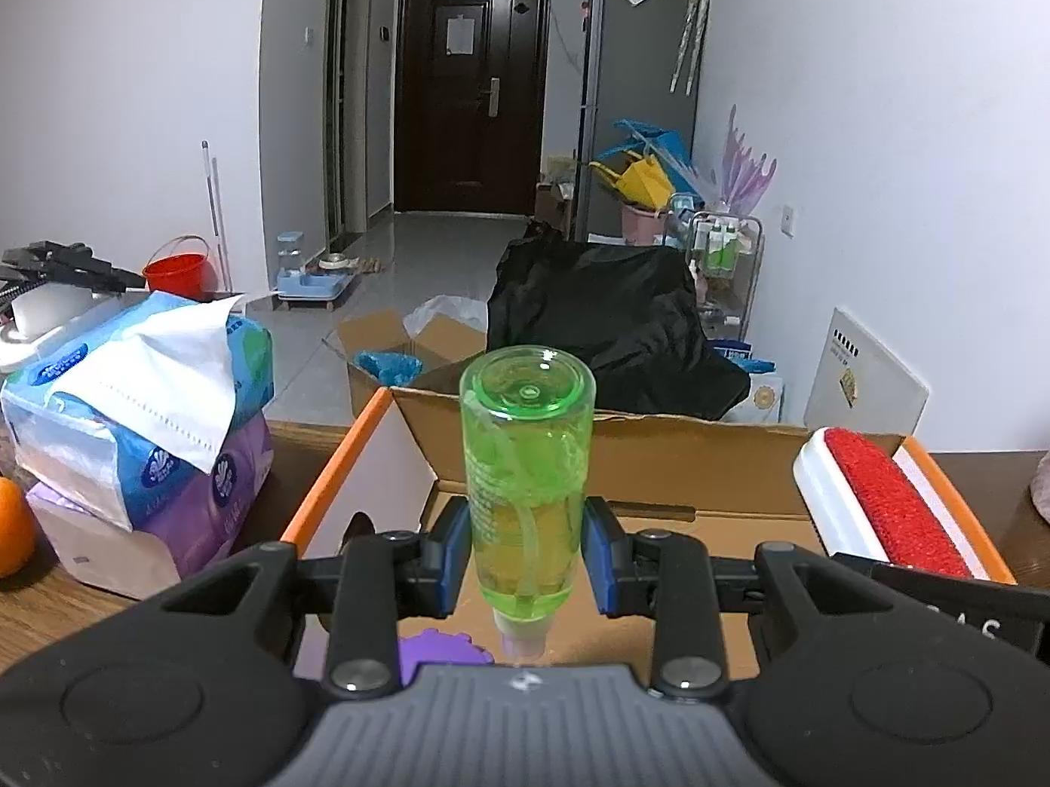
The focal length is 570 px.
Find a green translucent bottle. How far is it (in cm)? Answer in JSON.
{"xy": [529, 397], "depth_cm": 12.2}
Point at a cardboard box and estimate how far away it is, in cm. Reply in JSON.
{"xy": [713, 482], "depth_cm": 31.9}
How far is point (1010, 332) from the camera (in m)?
0.639
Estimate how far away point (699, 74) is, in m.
2.349
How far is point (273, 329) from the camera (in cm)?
224.3
